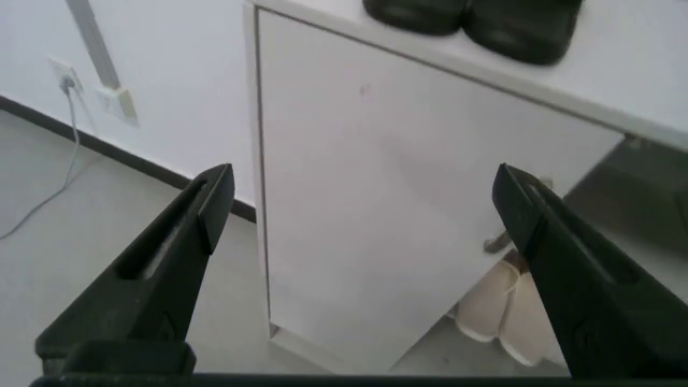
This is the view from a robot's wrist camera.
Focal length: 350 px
**Question:** Please report the distance between the lens and pixel (x=37, y=123). Give it in centimeters. Reply in plain English.
**Answer:** Roughly 111.9 cm.

**Question:** Is the camera closer to pixel (x=218, y=188) than to pixel (x=667, y=131)? Answer yes or no.
**Answer:** Yes.

**Question:** How far apart, point to point, are pixel (x=37, y=123) and pixel (x=667, y=131)? Give it in centimeters. Reply in plain English.
**Answer:** I get 149.5 cm.

**Question:** What's the distance to pixel (x=73, y=76) from the camera position? Give it in centimeters. Reply in plain English.
**Answer:** Around 89.4 cm.

**Question:** Can you tell how far pixel (x=233, y=240) is from the camera? Give it in centimeters. Reply in plain English.
**Answer:** Its depth is about 98.1 cm.

**Question:** Which is at less depth: pixel (x=625, y=332) or pixel (x=550, y=58)? Reply in plain English.
**Answer:** Pixel (x=625, y=332) is nearer the lens.

**Question:** How much is the distance from pixel (x=218, y=188) to pixel (x=233, y=240)? Give it in centimeters. Reply in plain English.
**Answer:** It comes to 91.4 cm.

